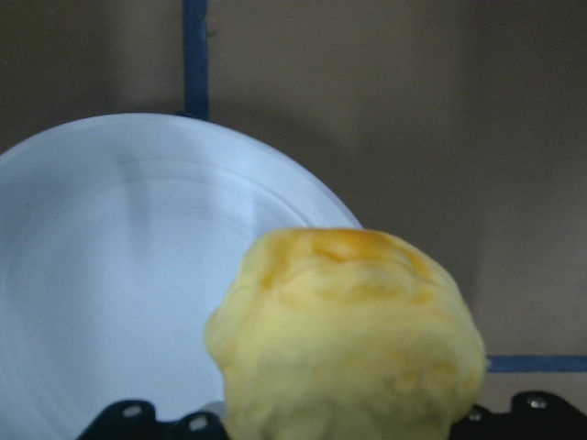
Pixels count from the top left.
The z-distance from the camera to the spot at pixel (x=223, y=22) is 17.3 cm.
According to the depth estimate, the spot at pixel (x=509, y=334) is 21.3 cm from the camera.
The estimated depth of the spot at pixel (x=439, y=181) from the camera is 19.2 cm.
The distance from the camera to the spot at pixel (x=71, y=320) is 19.3 cm.
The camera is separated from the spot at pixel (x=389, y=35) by 17.7 cm.
